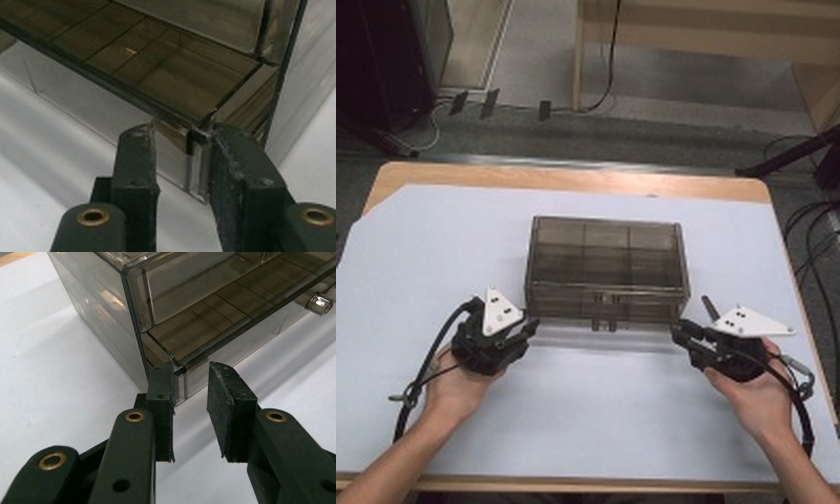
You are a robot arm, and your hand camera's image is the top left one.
Operator: What is the distance between the camera and the spot at pixel column 110, row 210? (in centimeters)
Robot: 6.9
Operator: Is the spot at pixel column 110, row 114 farther from the camera than the spot at pixel column 71, row 144, or is it the other way around?
Robot: spot at pixel column 71, row 144
Operator: is the spot at pixel column 182, row 245 behind the spot at pixel column 17, row 176 depth-wise
Robot: no
Operator: Can you tell how far the spot at pixel column 25, row 118 is from the camera? (in centimeters)
Robot: 19.2
Operator: depth from camera for the spot at pixel column 31, row 64
(in centimeters)
Robot: 13.8
Operator: Between the spot at pixel column 110, row 210 and the spot at pixel column 110, row 114, how far is it? (in centimeters)
Robot: 5.6
